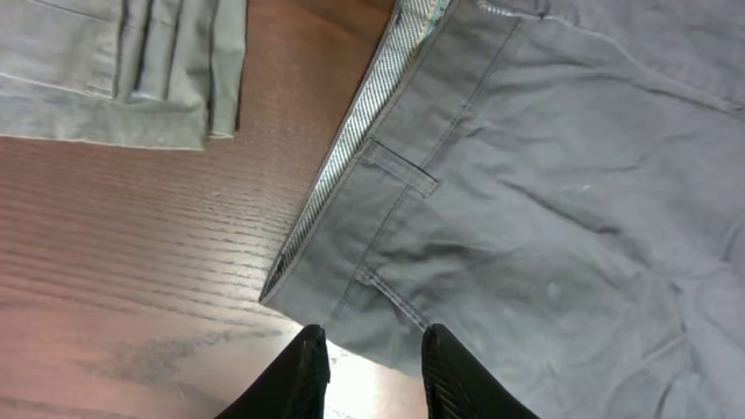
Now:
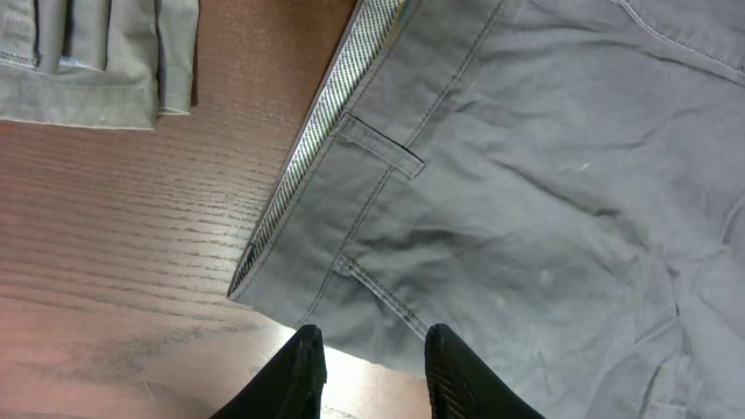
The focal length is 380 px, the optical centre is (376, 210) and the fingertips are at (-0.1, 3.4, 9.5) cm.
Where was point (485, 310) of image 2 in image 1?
[495, 319]
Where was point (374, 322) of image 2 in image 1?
[392, 329]
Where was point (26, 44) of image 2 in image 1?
[108, 80]
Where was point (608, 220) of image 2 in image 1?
[610, 237]
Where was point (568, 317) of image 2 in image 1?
[575, 329]
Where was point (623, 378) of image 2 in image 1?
[633, 394]
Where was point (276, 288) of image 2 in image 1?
[304, 294]
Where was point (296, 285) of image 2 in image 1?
[321, 292]
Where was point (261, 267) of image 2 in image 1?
[291, 273]
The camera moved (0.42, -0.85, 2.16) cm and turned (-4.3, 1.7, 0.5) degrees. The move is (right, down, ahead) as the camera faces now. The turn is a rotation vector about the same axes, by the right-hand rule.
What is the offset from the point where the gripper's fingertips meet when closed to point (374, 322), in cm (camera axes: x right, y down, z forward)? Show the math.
Match in image 1: (392, 329)
Lens distortion: small
Without the rotation = (392, 329) rotated by (4.3, -1.7, -0.5) degrees = (381, 298)
Parallax in y = 298 - 322 = -24 px
Pixels from centre = 298 - 210 = 88 px
Depth = (focal length * move down - pixels from centre * move ahead) / parallax = (380 * (-0.85) - 88 * 2.16) / (-24) = (-323 - 190.08) / (-24) = -513.08 / (-24) = 21.4 cm
Right of the camera = (x - centre x) * depth / focal length = (374 - 376) * 21.4 / 380 = -0.1 cm
Down from the camera = (y - centre y) * depth / focal length = (322 - 210) * 21.4 / 380 = 6.3 cm
Offset = (right, down, depth) - fingertips = (-0.1, 6.3, 21.4) - (-0.1, 3.4, 9.5) = (0.0, 2.9, 11.9) cm
If I closed now, would that point be between the fingertips? no
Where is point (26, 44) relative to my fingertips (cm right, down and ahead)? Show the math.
Match in image 1: (108, 80)
Lens distortion: small
Without the rotation = (108, 80) rotated by (4.3, -1.7, -0.5) degrees = (81, 46)
Parallax in x = 81 - 26 = 55 px
Pixels from centre = 81 - 376 = -295 px
Depth = (focal length * move right - pixels from centre * move ahead) / parallax = (380 * 0.42 - (-295) * 2.16) / 55 = (159.6 - (-637.2)) / 55 = 796.8 / 55 = 14.5 cm
Right of the camera ≈ -13.5 cm
Down from the camera ≈ -6.4 cm
Offset = (right, down, depth) - fingertips = (-13.5, -6.4, 14.5) - (-0.1, 3.4, 9.5) = (-13.4, -9.8, 5.0) cm
If I closed now, would that point be between the fingertips? no
